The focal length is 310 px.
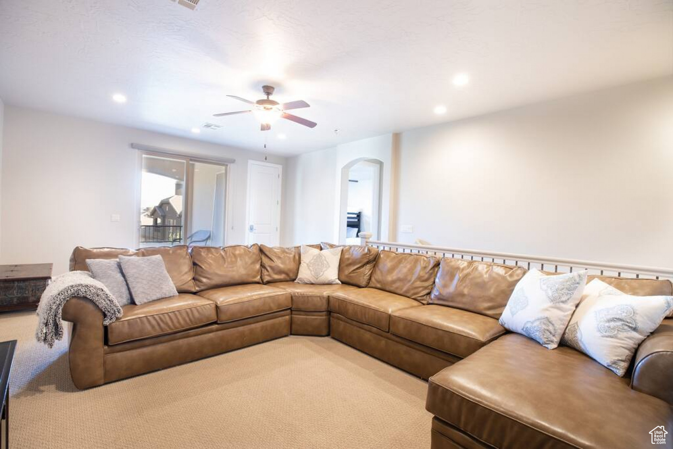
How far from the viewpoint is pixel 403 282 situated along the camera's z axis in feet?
10.2

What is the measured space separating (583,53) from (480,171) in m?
1.73

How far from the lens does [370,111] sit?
409 centimetres

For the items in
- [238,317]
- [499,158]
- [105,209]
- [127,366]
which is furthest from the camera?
[105,209]

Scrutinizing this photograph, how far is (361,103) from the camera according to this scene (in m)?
3.80

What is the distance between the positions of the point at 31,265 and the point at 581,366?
233 inches

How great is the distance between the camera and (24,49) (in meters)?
2.71

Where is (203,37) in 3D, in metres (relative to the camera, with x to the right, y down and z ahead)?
(-1.07, -1.50, 2.47)

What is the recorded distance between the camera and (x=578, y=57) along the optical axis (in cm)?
257

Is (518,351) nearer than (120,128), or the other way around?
(518,351)

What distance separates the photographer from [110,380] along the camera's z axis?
218cm

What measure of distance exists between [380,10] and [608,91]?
270 centimetres

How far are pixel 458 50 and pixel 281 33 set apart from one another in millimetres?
1440

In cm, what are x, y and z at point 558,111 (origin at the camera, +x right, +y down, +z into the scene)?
(249, -126, 345)

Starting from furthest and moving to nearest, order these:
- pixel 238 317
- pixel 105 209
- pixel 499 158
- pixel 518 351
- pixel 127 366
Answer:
1. pixel 105 209
2. pixel 499 158
3. pixel 238 317
4. pixel 127 366
5. pixel 518 351

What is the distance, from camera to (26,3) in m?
2.10

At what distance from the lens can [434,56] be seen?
8.68 feet

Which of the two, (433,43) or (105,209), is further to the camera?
(105,209)

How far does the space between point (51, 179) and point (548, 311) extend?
20.8ft

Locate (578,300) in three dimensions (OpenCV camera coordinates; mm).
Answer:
(1470, 461, 1863)

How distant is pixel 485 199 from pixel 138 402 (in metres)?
4.12

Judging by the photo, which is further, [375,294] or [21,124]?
[21,124]

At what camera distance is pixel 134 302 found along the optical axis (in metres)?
2.49
